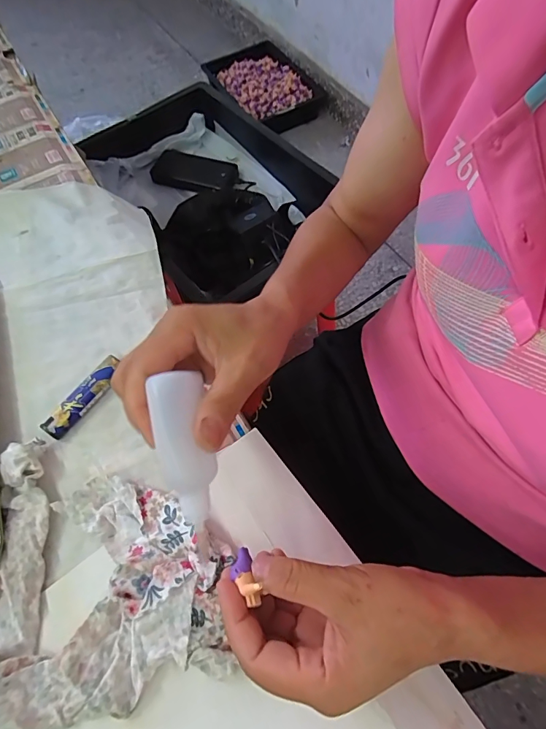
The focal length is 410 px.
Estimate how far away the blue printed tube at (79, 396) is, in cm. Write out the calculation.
Edges: (119, 360), (48, 434)
True span ≈ 8.6 cm
Apparent span = √((119 − 48)² + (434 − 360)²) = 103 px
Distance = focal length × true span ÷ apparent span = 410 × 8.6 ÷ 103 = 34.2 cm
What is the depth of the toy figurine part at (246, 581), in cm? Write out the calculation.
Edges: (239, 549), (259, 606)
True span ≈ 3.6 cm
Apparent span = √((259 − 239)² + (606 − 549)²) = 60 px
Distance = focal length × true span ÷ apparent span = 410 × 3.6 ÷ 60 = 24.6 cm
